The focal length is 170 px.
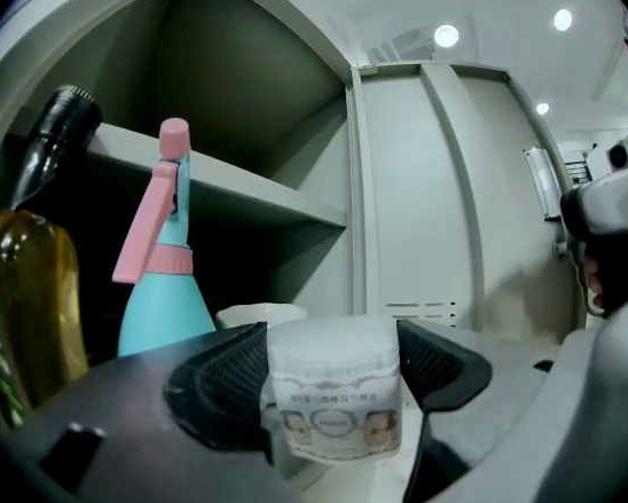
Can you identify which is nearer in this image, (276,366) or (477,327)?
(276,366)

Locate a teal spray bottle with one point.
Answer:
[159,274]

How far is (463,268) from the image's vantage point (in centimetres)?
12.5

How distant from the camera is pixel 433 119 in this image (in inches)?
5.56

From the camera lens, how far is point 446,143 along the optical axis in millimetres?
135

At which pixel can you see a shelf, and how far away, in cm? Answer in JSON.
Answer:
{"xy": [225, 183], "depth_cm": 11.3}

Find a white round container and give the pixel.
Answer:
(334, 406)

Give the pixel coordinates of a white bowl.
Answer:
[258, 315]

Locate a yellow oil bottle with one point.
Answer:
[20, 297]

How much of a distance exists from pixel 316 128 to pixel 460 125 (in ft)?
0.796

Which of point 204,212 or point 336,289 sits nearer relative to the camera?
point 204,212

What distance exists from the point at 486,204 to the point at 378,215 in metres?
0.108

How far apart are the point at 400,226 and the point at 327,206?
3.36 inches

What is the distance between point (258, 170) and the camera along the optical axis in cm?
43.8

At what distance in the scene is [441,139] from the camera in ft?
0.450

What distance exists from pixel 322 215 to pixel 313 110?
0.843 ft

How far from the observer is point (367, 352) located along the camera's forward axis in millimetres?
73

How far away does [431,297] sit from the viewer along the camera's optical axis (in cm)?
13.7

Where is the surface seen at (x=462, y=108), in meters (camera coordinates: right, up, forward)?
(0.169, 0.164, 0.119)

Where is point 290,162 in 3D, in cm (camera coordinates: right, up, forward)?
(-5.1, 18.5, 33.2)

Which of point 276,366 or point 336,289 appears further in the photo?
point 336,289

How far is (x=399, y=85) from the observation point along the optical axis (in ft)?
0.528
